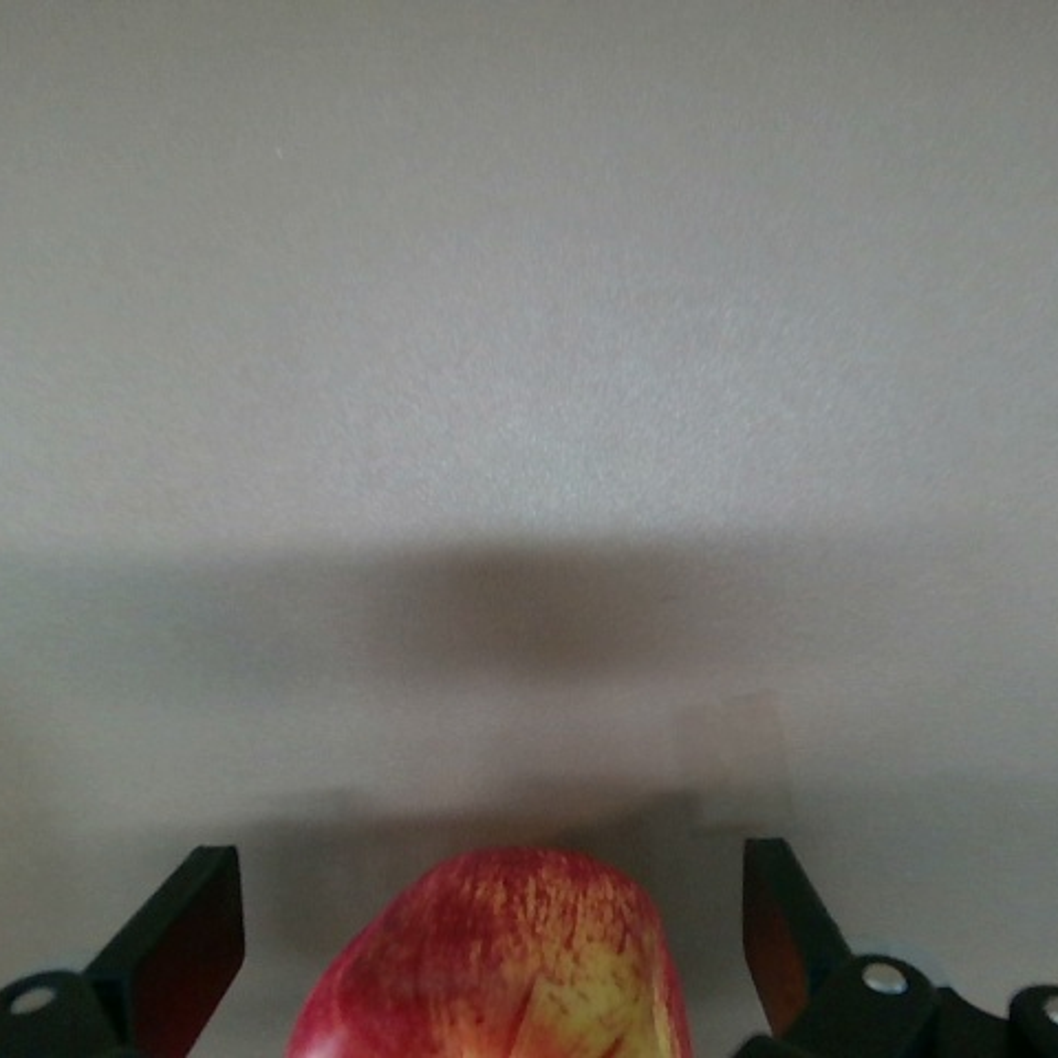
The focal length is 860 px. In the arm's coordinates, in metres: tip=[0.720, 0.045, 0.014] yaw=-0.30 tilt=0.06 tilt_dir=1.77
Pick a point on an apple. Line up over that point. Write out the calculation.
Apple: at (499, 957)
Where the gripper would land: (497, 861)
Offset right in the picture ~ 0.003 m
Offset up in the picture ~ -0.006 m
Picture right, in the arm's axes = (cos(yaw), sin(yaw)) = (cos(-0.30), sin(-0.30)) = (0.955, -0.296)
Picture up, in the arm's axes = (-sin(yaw), cos(yaw)) = (0.296, 0.955)
Move = offset right * picture right + offset up * picture up = 0.003 * (0.955, -0.296) + (-0.006) * (0.296, 0.955) = (0.001, -0.007) m
Goal = tip + move = (0.720, 0.045) + (0.001, -0.007) = (0.721, 0.038) m
Distance to move = sqrt(0.001**2 + (-0.007)**2) = 0.007 m
Lined up to begin with (within 0.02 m)? 0.007 < 0.02, so yes
